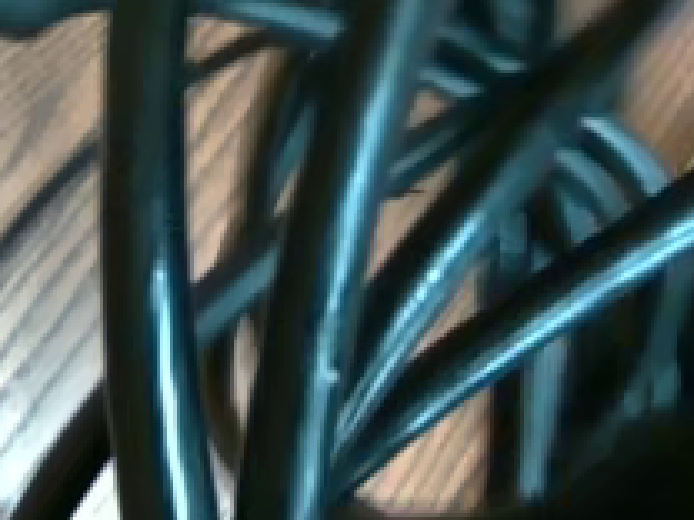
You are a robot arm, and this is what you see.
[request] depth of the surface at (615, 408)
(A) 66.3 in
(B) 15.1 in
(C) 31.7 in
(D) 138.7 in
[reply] B
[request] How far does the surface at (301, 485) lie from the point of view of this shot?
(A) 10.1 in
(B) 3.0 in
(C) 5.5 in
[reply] B
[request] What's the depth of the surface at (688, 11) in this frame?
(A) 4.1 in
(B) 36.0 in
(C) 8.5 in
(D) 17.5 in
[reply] D
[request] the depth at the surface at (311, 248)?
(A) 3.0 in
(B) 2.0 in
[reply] A
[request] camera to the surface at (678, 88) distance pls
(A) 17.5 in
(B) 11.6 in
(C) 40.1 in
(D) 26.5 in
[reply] A
